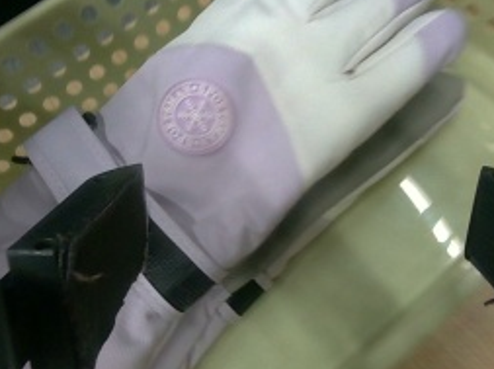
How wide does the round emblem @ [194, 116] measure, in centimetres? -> 2.9
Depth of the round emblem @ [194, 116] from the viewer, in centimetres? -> 16.4
